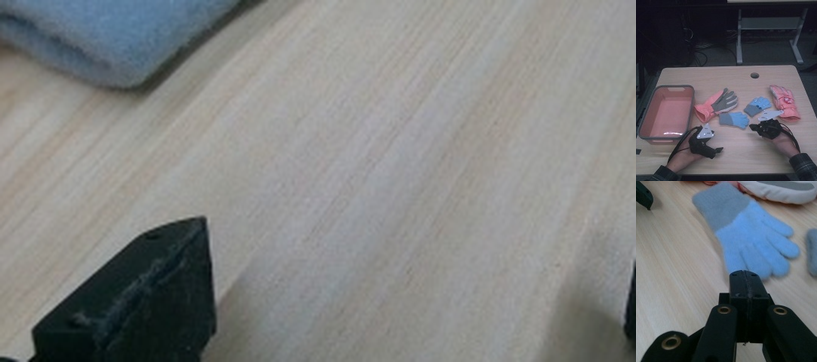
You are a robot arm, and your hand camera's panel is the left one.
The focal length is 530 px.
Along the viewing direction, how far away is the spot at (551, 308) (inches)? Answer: 4 in
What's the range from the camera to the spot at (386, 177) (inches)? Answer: 5 in
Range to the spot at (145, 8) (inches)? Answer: 5 in
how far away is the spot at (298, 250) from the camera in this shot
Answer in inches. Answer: 4 in
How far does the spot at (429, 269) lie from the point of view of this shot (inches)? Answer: 4 in
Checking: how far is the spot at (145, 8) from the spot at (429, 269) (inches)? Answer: 3 in
